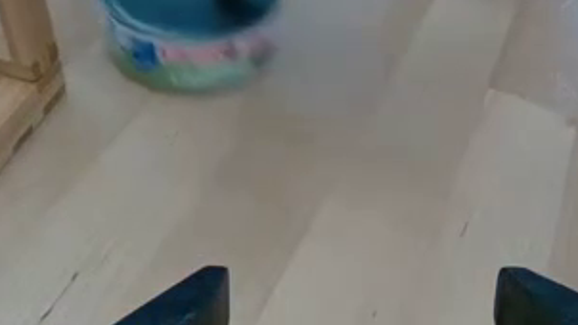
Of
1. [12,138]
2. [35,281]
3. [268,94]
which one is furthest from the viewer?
[268,94]

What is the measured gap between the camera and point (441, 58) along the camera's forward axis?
326 mm

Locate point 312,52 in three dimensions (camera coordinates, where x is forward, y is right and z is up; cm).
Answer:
(31.8, 1.2, 5.6)

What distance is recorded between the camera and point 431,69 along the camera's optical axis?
31.9 cm

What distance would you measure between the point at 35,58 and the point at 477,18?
23.7cm

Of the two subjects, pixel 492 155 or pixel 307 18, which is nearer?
pixel 492 155

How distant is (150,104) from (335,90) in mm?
87

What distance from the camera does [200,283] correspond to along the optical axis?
0.319ft

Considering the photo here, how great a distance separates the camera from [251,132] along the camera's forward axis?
0.903 ft

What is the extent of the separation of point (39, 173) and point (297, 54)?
13.7 centimetres

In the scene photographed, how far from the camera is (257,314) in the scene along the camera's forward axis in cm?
21.6

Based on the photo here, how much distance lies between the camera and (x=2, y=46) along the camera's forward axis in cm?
25.4

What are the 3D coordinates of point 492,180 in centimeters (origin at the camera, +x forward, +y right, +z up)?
(27.2, 9.0, -0.8)

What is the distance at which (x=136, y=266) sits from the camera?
22.3 centimetres

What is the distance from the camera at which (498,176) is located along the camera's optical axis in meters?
0.275

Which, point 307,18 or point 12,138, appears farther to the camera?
point 307,18

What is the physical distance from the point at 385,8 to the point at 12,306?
0.247 m

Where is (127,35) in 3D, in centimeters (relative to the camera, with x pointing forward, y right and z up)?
(27.4, -7.1, 5.6)

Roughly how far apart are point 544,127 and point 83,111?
21.5 centimetres

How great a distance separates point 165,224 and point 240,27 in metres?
0.096

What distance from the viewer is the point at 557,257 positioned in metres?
0.249

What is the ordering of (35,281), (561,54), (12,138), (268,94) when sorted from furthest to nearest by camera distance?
(561,54), (268,94), (12,138), (35,281)

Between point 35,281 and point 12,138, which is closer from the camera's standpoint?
point 35,281
